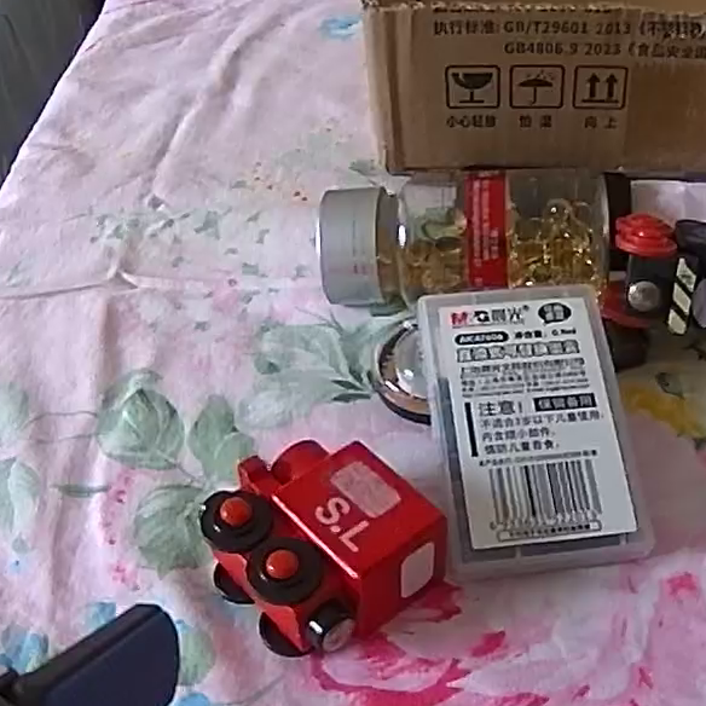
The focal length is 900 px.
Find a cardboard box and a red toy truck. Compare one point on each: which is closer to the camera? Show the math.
Cardboard box: at (554, 11), depth ~ 30.3 cm
Red toy truck: at (325, 540), depth ~ 21.5 cm
Compare the depths: 21.5 < 30.3
Closer to the camera: red toy truck
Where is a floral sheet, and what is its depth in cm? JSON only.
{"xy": [137, 328], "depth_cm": 30.5}
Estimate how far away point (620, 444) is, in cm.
25.2
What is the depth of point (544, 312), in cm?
27.2
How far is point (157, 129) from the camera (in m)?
0.393
